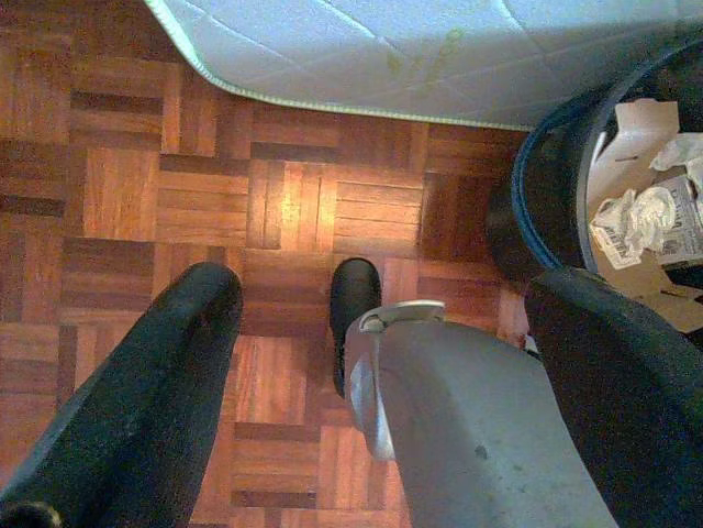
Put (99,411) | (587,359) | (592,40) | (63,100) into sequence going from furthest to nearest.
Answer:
(63,100) → (592,40) → (587,359) → (99,411)

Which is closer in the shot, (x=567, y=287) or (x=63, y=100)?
(x=567, y=287)

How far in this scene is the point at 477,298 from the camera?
65.2 centimetres

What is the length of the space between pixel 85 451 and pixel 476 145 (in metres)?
0.652

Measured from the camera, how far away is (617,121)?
430 mm

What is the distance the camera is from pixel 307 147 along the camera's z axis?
62.2 cm

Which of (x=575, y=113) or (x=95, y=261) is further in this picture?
(x=95, y=261)

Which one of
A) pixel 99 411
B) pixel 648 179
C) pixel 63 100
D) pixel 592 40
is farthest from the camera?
pixel 63 100

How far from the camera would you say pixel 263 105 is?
0.615 metres

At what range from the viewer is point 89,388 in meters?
0.061

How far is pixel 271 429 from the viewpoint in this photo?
0.643m

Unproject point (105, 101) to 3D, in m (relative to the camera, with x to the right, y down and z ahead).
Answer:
(-0.340, -0.222, 0.603)

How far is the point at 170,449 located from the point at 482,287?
62.6 centimetres

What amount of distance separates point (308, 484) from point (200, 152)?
0.501 m

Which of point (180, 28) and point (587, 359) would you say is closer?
point (587, 359)

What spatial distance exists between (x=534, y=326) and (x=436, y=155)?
1.856ft

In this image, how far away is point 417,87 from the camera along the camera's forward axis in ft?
1.758

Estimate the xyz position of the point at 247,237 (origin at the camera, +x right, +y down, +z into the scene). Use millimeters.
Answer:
(-150, -38, 622)

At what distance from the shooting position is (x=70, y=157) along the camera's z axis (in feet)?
1.981

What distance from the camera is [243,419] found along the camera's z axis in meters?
0.639

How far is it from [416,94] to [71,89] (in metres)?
0.464

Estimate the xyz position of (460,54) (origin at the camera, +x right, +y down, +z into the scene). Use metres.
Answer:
(0.104, -0.206, 0.435)

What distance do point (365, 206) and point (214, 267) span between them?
0.545 metres
